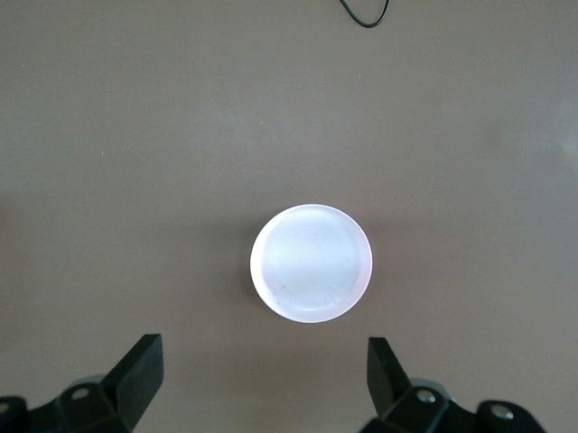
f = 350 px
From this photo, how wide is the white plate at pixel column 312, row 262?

18.4 cm

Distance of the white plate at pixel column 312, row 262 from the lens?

54.6 cm

